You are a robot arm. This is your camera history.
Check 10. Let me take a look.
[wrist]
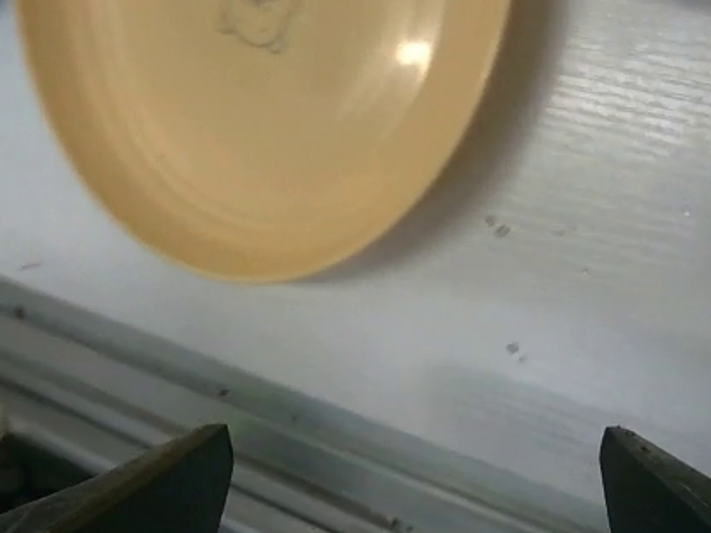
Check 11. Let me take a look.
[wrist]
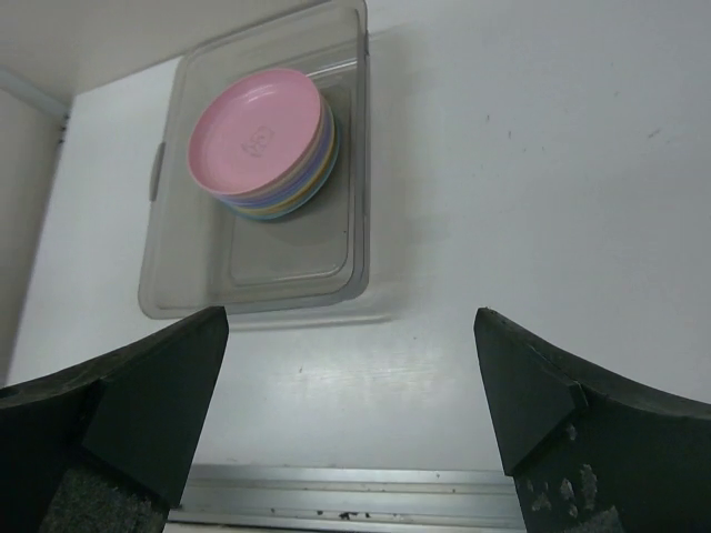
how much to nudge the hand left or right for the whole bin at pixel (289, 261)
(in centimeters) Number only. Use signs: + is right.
-9.7
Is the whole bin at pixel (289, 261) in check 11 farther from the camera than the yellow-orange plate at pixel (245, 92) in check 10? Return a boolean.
true
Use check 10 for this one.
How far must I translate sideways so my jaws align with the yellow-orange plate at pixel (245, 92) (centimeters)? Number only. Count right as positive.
-6.7
